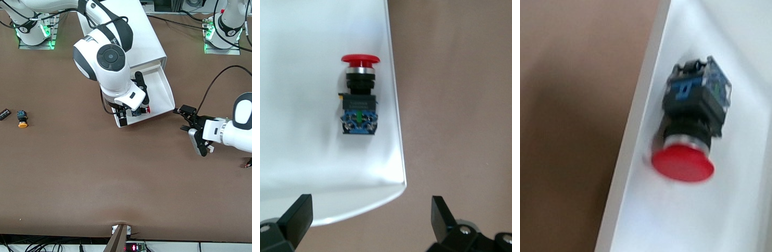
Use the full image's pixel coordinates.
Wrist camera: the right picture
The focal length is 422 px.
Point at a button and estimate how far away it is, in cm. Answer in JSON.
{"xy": [691, 119], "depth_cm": 28.3}
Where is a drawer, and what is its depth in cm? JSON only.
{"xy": [732, 238], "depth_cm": 34.9}
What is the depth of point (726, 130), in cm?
35.6
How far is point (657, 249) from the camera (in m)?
0.28
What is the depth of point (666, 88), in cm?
29.7
